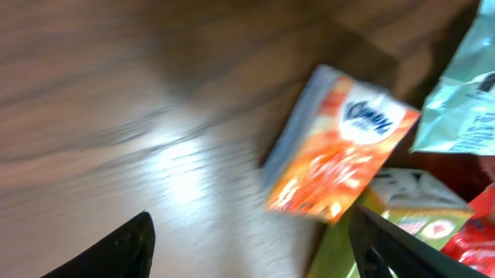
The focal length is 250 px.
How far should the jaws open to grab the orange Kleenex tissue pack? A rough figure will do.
around 0.05m
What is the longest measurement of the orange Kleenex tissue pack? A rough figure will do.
around 0.08m
